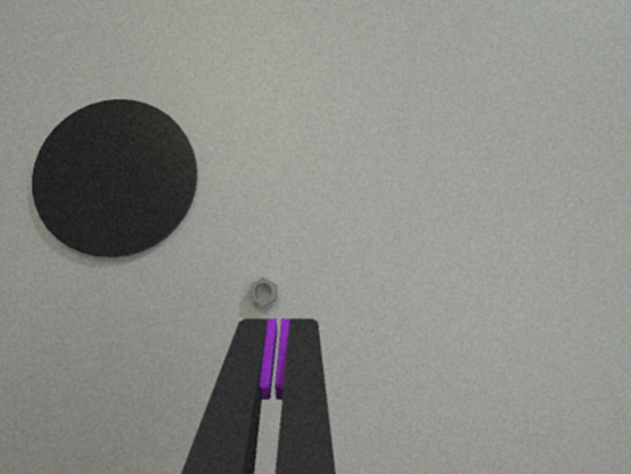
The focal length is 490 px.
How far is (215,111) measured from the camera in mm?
273

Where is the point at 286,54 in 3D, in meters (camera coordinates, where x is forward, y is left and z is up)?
(0.278, 0.016, 0.104)

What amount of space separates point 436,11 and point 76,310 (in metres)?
0.257

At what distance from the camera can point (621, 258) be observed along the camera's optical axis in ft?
0.827

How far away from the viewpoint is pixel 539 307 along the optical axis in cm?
24.9

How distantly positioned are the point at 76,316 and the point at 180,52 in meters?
0.155

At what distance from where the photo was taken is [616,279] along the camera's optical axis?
250 mm

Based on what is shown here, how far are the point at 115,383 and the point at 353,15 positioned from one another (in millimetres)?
238

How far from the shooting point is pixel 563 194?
10.20 inches

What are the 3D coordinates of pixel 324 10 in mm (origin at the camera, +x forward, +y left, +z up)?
(283, -5, 130)

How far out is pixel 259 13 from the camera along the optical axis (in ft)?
0.930

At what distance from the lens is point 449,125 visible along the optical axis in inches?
10.54

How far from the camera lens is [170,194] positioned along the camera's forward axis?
26.1 centimetres

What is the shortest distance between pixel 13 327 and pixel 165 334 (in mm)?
79
